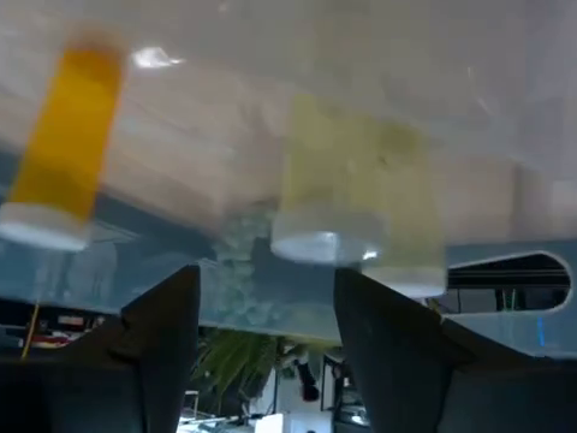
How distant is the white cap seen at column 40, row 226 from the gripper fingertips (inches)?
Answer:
about 2.7 inches
